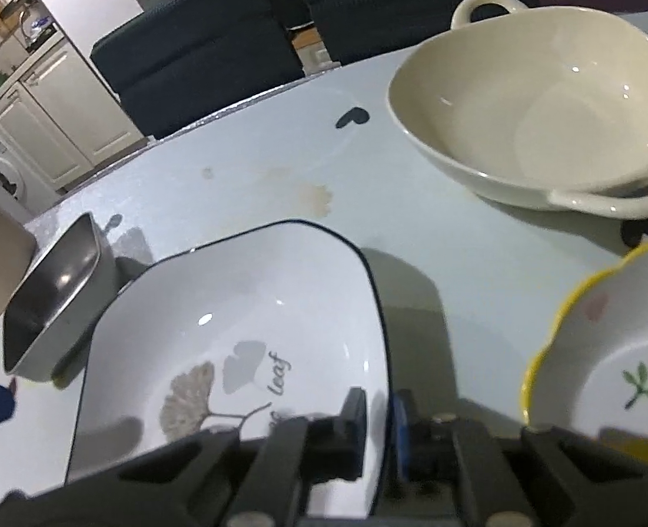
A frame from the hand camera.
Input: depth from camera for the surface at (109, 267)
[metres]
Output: 0.301 m
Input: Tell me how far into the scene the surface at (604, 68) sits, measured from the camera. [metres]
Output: 0.234 m
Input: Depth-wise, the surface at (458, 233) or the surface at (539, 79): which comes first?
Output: the surface at (458, 233)
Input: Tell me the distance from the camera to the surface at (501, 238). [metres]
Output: 0.221 m
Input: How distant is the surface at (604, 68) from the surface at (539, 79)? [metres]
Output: 0.054 m
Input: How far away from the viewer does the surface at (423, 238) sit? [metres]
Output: 0.243 m
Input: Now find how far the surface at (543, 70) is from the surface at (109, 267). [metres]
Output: 0.352 m
